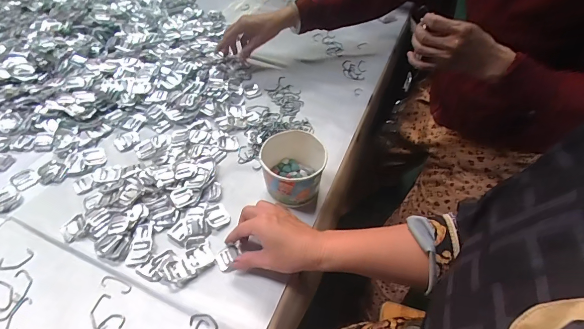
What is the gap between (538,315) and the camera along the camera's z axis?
0.162m

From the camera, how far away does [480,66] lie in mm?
532

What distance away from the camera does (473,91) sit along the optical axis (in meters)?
0.602

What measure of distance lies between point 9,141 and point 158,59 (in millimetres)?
286

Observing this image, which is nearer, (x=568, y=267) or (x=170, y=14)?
(x=568, y=267)

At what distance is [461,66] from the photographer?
55.8 cm

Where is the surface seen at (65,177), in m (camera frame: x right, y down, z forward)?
(-0.348, 0.021, 0.516)

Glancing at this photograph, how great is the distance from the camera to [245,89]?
66.2 centimetres

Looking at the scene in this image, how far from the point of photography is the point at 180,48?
71.3 cm

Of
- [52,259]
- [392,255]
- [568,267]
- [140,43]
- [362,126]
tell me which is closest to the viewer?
[568,267]

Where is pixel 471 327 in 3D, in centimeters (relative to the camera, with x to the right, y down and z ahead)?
(10.3, 9.3, 19.2)

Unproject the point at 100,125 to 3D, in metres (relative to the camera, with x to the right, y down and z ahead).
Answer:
(-0.336, -0.069, 0.588)

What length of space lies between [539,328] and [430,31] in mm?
471

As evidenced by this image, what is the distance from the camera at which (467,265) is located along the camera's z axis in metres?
0.214

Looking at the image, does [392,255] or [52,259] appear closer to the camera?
[392,255]

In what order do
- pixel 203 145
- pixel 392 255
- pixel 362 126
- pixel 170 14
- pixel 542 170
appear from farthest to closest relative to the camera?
pixel 170 14
pixel 362 126
pixel 203 145
pixel 392 255
pixel 542 170

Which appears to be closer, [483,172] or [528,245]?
[528,245]

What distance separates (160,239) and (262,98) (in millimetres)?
328

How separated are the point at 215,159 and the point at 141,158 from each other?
0.119 m

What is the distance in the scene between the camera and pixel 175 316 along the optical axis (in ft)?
1.276

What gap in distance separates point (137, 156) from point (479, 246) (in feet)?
1.656

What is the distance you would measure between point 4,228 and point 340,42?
0.720 m

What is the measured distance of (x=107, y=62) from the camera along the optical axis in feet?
2.153
